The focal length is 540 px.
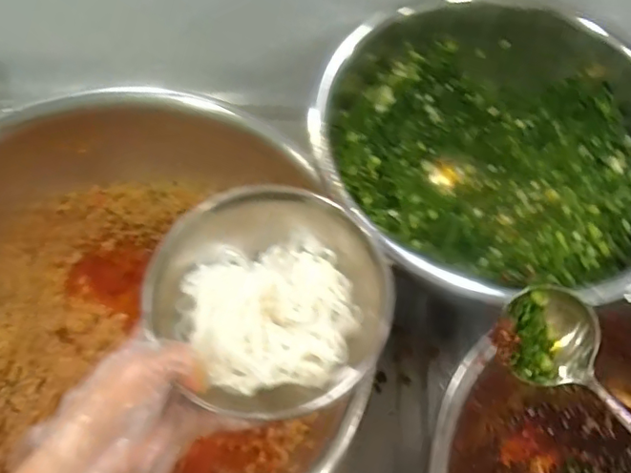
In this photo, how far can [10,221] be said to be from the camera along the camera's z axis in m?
0.59

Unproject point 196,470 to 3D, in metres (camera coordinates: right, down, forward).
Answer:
(-0.112, 0.220, 0.517)

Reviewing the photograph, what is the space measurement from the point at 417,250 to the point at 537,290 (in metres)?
0.23

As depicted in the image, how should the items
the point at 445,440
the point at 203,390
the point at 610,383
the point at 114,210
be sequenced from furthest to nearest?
the point at 114,210, the point at 610,383, the point at 445,440, the point at 203,390

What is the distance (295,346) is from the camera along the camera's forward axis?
0.39 m

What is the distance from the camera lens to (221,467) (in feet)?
1.69

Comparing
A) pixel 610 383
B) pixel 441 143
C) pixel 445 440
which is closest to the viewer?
pixel 445 440

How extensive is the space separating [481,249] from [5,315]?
50.6 centimetres

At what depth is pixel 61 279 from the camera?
61.2 cm

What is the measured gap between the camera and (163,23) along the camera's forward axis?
2.331ft

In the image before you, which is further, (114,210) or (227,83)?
(227,83)

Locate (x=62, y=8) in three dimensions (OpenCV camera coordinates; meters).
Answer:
(-0.323, -0.293, 0.713)

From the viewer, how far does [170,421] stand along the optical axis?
351 mm

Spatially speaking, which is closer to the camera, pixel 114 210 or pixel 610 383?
pixel 610 383

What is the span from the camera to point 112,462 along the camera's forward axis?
30.7 cm

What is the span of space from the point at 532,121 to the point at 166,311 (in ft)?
1.67

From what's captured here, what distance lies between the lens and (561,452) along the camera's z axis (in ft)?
1.79

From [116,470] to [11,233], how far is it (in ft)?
1.26

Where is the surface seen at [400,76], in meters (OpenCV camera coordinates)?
(0.104, -0.195, 0.660)

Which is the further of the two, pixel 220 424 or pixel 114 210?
pixel 114 210

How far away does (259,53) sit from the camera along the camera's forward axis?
0.73 metres

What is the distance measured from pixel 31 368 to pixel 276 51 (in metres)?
0.47

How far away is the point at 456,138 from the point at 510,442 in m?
0.38
